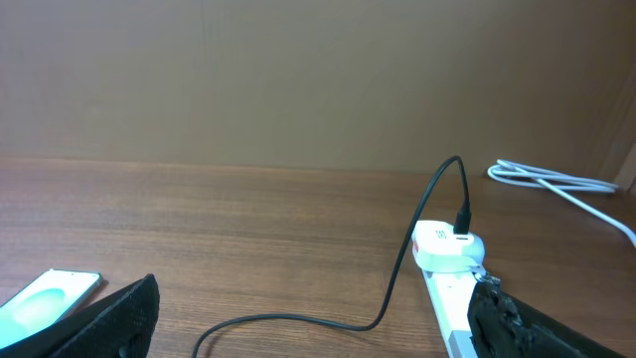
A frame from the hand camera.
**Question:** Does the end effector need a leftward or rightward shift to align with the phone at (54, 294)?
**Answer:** Pretty sure it's left.

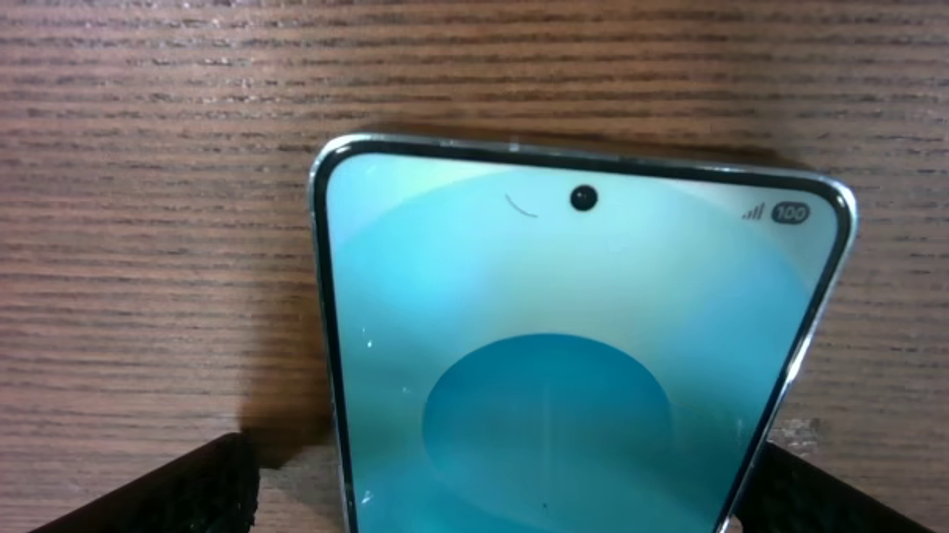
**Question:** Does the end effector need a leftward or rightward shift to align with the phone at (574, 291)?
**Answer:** Pretty sure it's right.

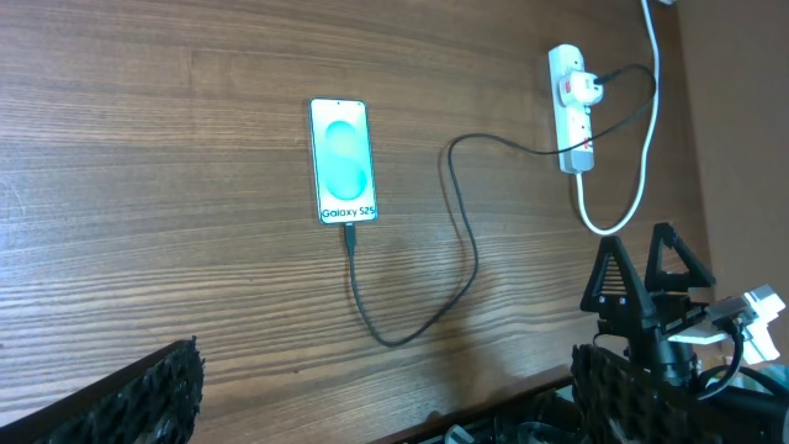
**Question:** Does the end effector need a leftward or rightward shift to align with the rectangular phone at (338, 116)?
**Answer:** Pretty sure it's left.

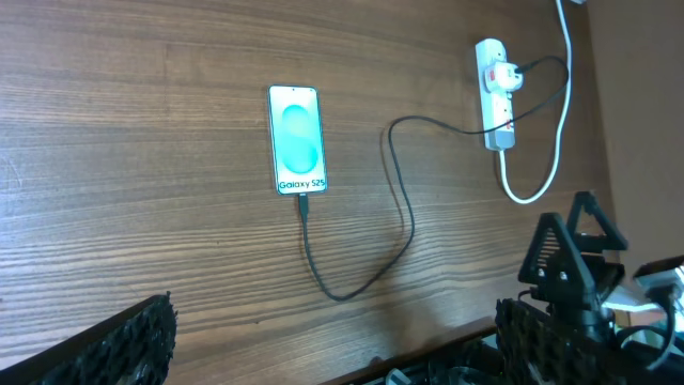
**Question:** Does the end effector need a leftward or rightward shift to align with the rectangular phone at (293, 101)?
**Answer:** Pretty sure it's left.

